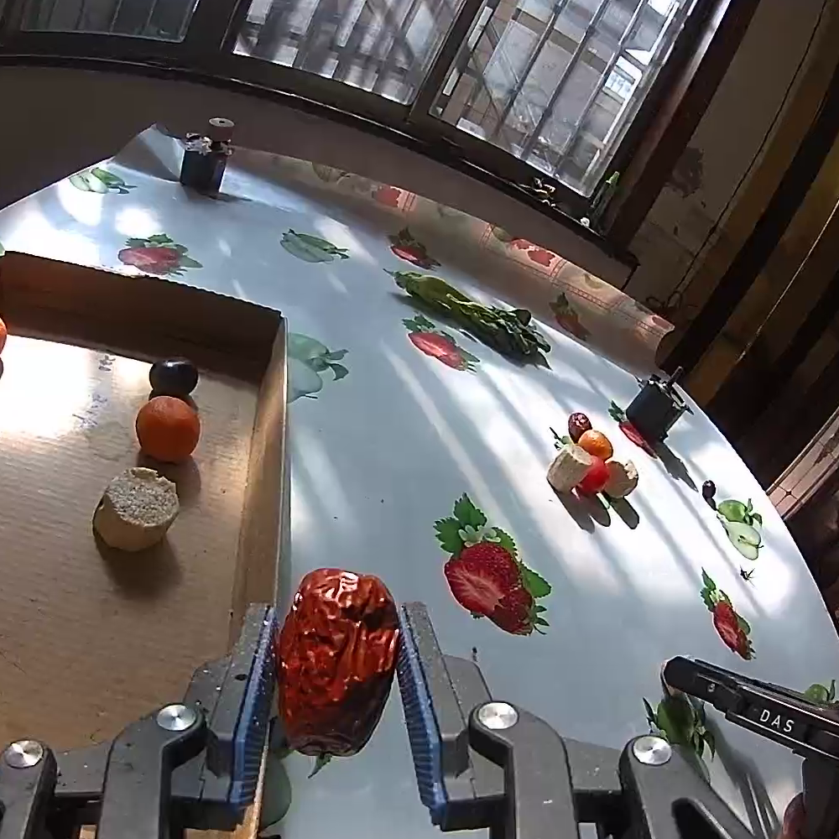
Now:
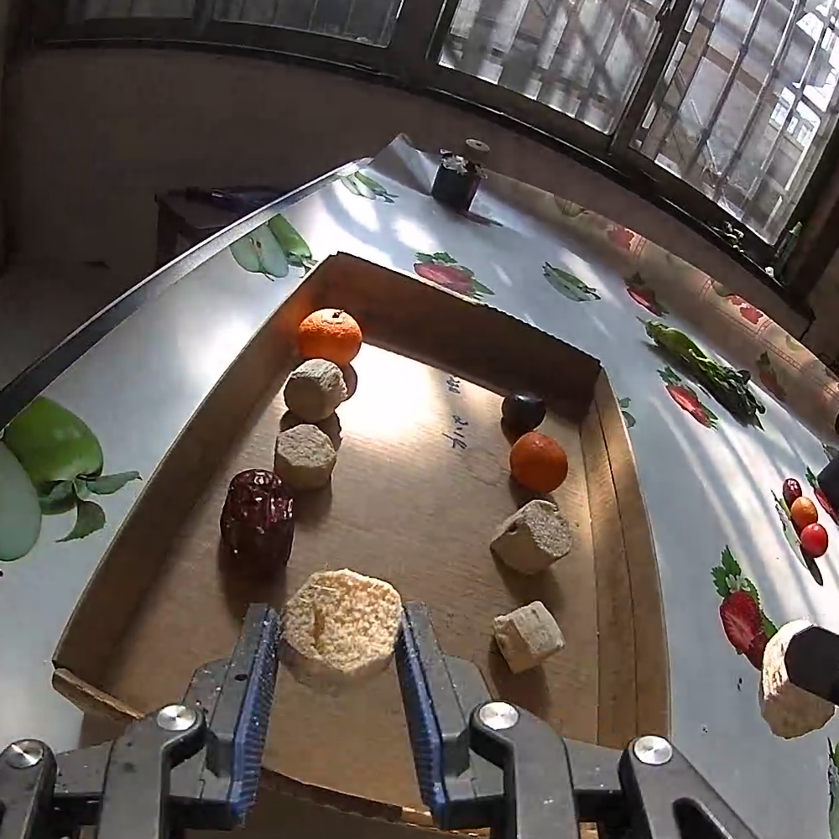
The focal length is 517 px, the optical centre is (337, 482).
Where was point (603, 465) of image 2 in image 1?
[263, 423]
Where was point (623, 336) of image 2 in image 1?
[366, 291]
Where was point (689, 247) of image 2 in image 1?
[493, 206]
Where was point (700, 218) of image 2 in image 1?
[506, 177]
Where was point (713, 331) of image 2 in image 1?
[498, 278]
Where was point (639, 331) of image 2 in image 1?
[388, 284]
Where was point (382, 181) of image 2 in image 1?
[123, 174]
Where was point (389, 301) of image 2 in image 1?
[61, 291]
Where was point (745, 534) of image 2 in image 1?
[500, 478]
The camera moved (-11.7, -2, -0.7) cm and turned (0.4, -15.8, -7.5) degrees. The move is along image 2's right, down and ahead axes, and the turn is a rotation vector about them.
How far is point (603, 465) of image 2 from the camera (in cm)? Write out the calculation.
In image 1: (263, 423)
Lens distortion: too large to triangulate
Estimated depth ≈ 27.9 cm
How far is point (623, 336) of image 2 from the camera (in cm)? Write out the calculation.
In image 1: (366, 291)
Lens distortion: too large to triangulate
Estimated depth ≈ 47.0 cm
